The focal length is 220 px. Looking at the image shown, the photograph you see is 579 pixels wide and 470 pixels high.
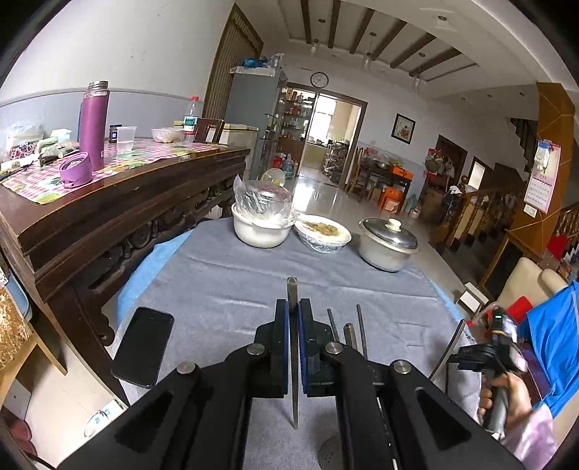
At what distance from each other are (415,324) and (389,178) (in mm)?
4071

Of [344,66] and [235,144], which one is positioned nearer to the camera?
[235,144]

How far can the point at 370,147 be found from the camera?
413.2cm

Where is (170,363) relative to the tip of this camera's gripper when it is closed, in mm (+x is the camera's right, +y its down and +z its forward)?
(-172, 132, 129)

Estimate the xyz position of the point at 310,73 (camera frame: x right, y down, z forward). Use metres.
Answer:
(0.435, -3.609, 3.513)

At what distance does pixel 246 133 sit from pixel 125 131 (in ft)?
5.615

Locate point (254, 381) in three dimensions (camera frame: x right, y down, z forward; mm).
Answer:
(-12, 46, 67)

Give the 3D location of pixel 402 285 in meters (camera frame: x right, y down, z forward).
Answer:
(0.337, 0.109, 0.595)

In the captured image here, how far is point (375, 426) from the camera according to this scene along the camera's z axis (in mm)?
42

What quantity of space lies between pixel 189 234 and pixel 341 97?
4.602 metres

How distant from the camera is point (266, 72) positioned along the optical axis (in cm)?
222.1

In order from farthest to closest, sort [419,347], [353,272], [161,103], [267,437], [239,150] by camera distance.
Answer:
[161,103] → [239,150] → [353,272] → [419,347] → [267,437]

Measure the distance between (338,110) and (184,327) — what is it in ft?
16.469

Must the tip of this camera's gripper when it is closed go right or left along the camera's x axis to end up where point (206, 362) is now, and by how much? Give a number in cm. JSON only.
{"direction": "left", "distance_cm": 12.2}

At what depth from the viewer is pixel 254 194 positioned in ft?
1.726

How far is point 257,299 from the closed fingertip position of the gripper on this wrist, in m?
0.310

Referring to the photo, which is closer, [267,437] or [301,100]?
[267,437]

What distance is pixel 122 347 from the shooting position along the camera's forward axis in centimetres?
24.0

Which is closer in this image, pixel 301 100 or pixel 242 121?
pixel 242 121

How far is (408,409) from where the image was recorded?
0.147ft

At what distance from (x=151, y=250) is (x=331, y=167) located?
4.899m

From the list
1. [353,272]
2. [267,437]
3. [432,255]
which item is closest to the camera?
[267,437]

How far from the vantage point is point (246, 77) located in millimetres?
2275

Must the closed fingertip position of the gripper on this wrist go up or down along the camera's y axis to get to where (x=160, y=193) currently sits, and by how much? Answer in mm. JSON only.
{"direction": "up", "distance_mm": 158}

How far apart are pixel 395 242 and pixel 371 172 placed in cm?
384.5

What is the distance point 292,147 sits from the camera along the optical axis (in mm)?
4288

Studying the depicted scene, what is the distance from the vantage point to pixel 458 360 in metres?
0.308
